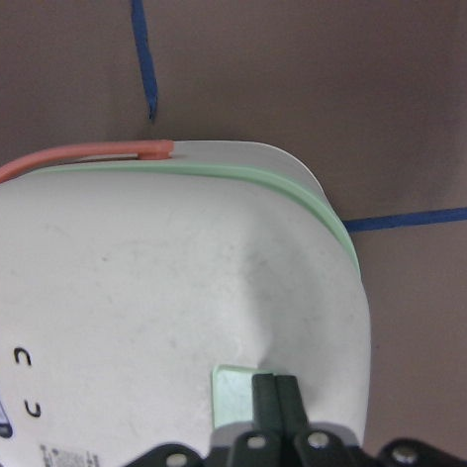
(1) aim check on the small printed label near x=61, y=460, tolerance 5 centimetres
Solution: No.
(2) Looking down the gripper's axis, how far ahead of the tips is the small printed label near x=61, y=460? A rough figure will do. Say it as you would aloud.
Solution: Four centimetres.
